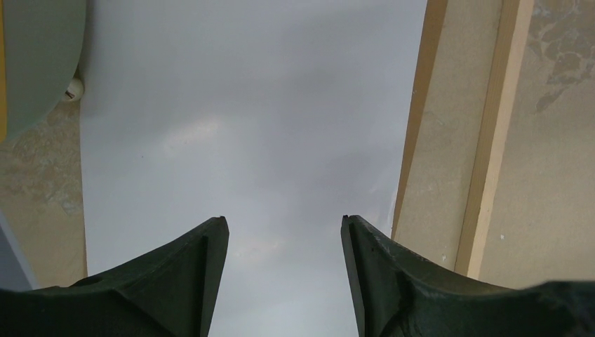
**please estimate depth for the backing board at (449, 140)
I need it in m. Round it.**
0.31 metres.

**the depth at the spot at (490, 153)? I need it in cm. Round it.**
31 centimetres.

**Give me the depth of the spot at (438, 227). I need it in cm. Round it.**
33 centimetres.

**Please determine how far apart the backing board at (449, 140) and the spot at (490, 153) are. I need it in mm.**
51 millimetres.

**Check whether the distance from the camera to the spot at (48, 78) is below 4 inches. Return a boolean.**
False

